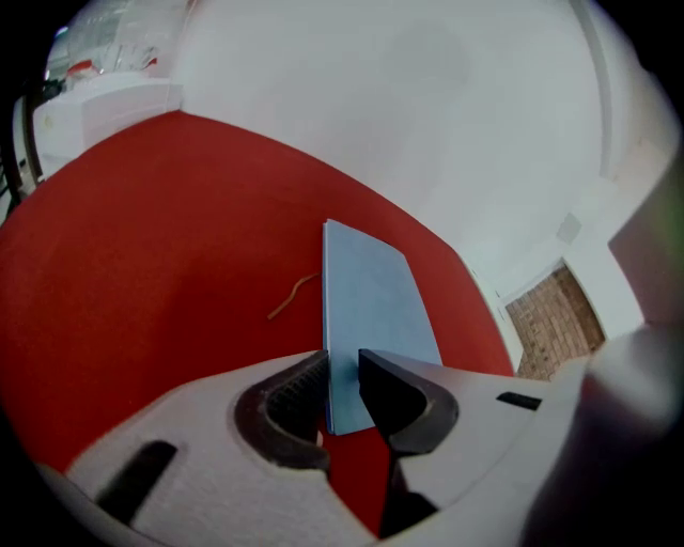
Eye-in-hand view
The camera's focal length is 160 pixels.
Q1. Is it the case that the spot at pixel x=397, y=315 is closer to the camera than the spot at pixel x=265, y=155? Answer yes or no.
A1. Yes.

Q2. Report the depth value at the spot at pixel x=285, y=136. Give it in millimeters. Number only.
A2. 320

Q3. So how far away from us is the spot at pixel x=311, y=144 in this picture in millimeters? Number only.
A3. 347

